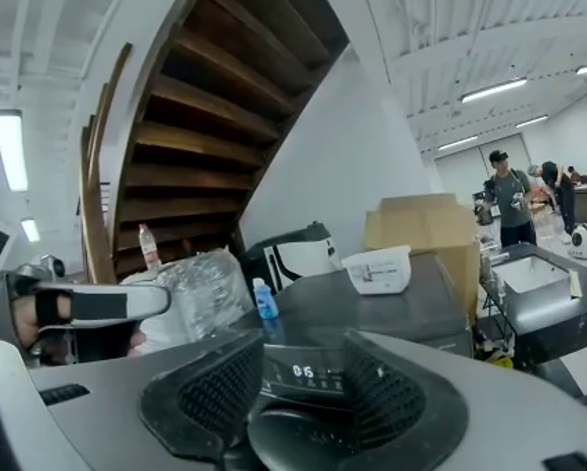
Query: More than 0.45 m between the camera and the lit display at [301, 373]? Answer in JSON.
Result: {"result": false}
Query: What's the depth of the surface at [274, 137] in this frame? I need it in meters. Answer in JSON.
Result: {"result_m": 1.71}
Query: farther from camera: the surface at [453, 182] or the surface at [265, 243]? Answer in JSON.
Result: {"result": "surface at [453, 182]"}
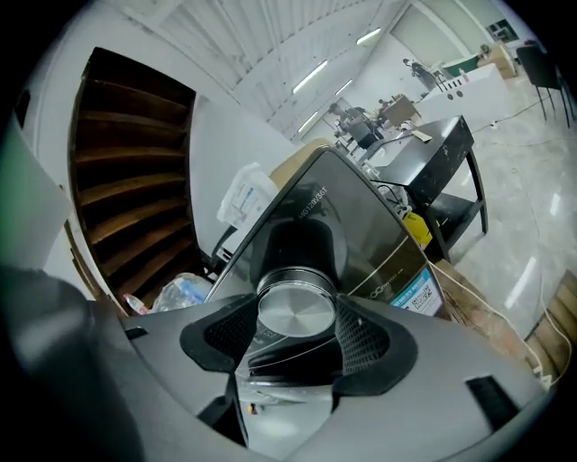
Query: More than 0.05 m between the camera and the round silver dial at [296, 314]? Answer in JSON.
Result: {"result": true}
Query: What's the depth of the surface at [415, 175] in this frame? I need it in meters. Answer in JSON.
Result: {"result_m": 0.39}
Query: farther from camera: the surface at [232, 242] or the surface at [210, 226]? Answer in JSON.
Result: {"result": "surface at [210, 226]"}
